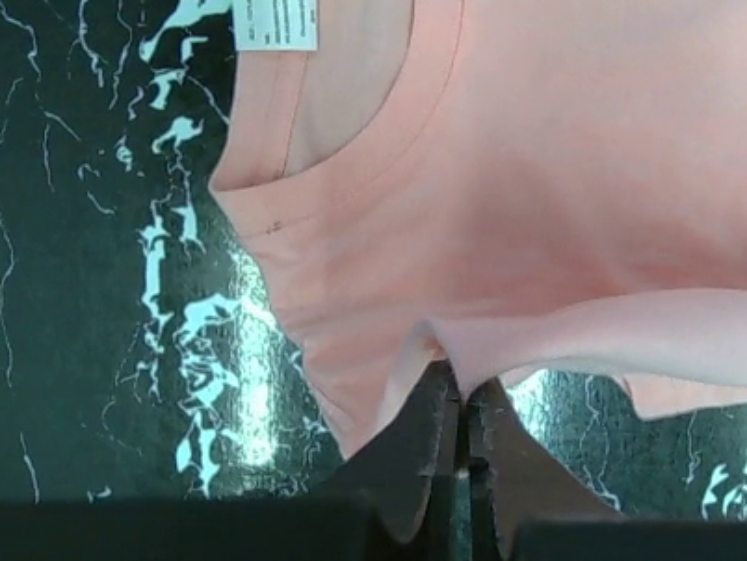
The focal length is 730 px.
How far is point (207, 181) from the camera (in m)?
0.306
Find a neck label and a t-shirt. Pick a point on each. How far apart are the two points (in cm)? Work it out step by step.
Neck label: at (277, 15), depth ≈ 29.2 cm
T-shirt: at (716, 114), depth ≈ 31.9 cm
Difference across the image ≈ 18.9 cm
Depth difference = 31.9 − 29.2 = 2.7 cm
Total distance = √(difference across the image² + depth difference²) = √(18.9² + 2.7²) = 19.1 cm
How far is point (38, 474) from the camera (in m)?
0.322
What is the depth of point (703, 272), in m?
0.331
